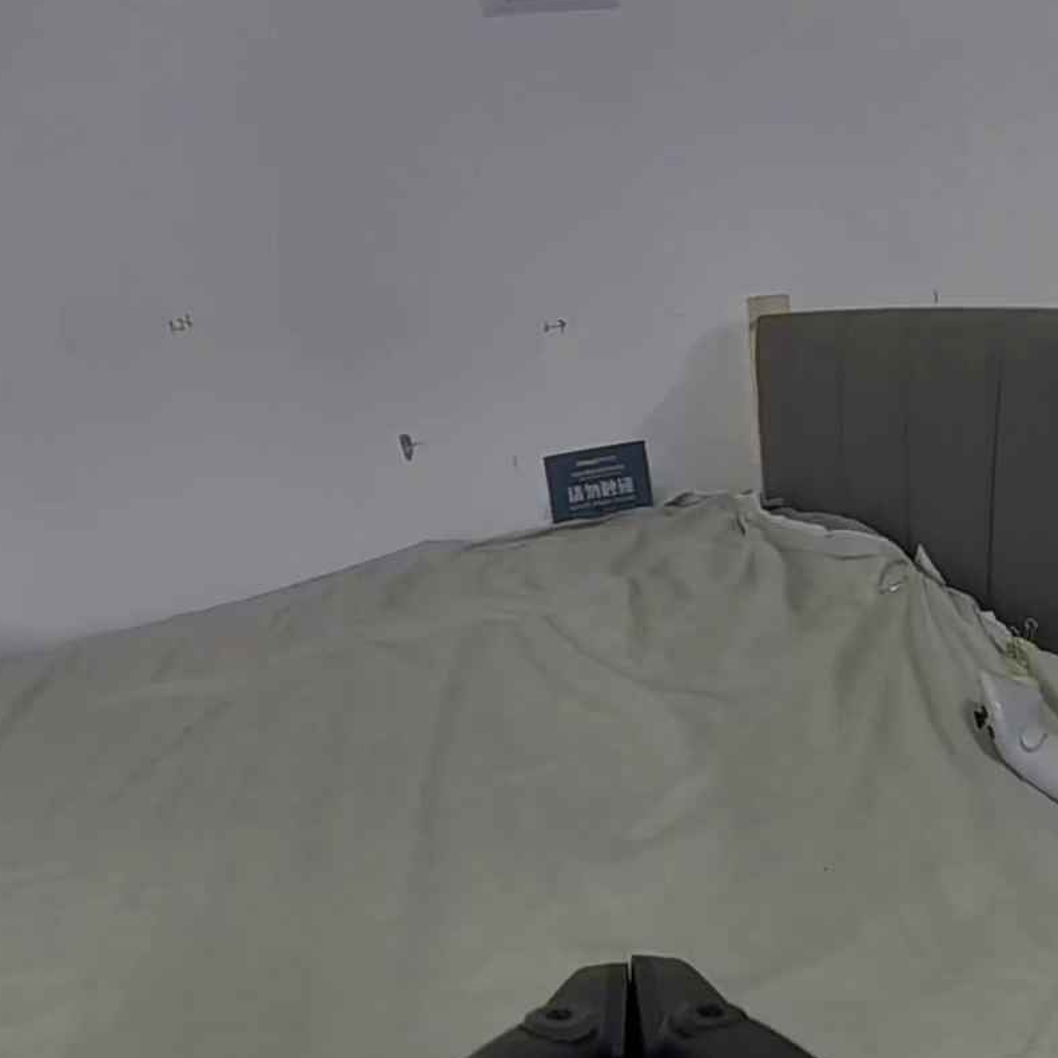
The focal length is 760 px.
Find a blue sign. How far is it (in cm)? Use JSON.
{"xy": [593, 484], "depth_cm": 127.6}
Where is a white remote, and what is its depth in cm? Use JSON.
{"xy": [1030, 747], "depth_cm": 46.6}
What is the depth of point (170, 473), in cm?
108.0
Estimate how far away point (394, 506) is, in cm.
120.4
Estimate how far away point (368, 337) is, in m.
1.096
